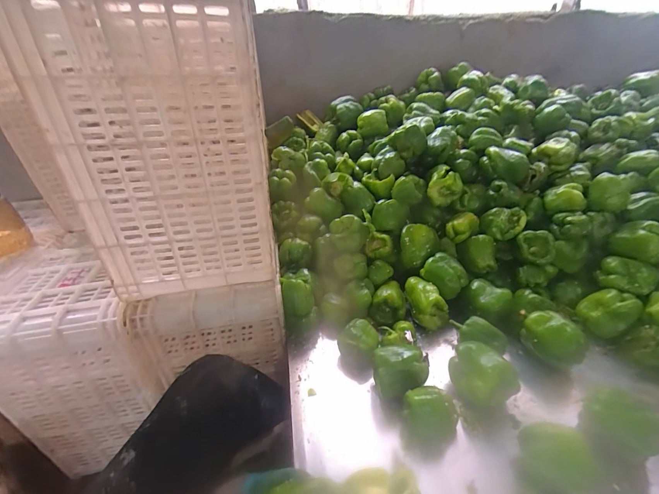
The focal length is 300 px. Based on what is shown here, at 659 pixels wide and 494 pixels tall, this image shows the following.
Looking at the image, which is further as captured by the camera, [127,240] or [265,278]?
[265,278]

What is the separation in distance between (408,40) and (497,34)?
30.4 cm

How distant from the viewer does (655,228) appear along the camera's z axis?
0.633 meters

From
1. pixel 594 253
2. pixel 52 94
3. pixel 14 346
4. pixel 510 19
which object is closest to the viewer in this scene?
pixel 52 94

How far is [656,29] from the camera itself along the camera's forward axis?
3.504ft

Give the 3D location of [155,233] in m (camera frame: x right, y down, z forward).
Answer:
(-0.295, -0.022, 0.518)

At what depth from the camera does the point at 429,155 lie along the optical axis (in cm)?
80.1

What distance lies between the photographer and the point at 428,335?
673mm

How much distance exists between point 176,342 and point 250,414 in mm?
214

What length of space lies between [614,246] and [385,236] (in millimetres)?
498

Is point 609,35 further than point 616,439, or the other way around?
point 609,35

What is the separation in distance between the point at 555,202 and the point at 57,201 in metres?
1.259

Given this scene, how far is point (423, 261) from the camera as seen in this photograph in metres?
0.730

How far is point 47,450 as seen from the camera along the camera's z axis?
0.711 metres

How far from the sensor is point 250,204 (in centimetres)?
53.3

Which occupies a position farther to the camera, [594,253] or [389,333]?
[594,253]

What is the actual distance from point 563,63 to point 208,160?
140.7 centimetres

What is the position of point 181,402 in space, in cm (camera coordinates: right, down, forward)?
(-21.8, 22.9, 44.9)

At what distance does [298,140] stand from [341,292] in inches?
20.25

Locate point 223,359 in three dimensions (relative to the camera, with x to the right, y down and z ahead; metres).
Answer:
(-0.181, 0.194, 0.522)

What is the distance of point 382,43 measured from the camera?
3.445 ft

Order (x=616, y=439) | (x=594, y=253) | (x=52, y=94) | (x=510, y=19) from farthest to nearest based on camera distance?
(x=510, y=19)
(x=594, y=253)
(x=616, y=439)
(x=52, y=94)

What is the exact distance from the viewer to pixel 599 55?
3.750ft
